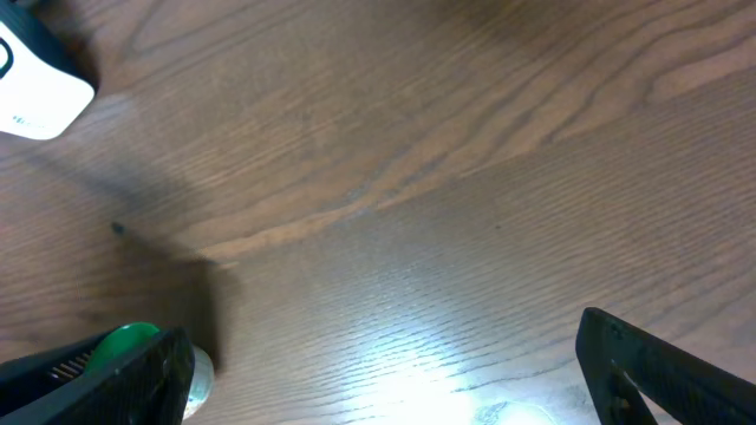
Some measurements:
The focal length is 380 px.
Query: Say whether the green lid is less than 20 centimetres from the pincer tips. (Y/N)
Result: N
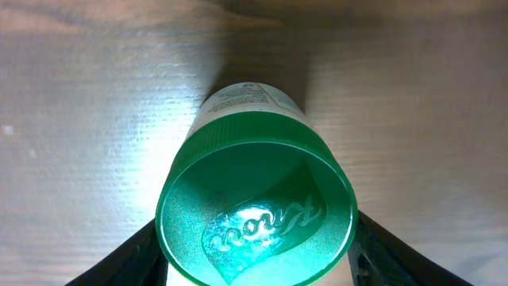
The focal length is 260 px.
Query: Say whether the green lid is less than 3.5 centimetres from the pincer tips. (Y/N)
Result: Y
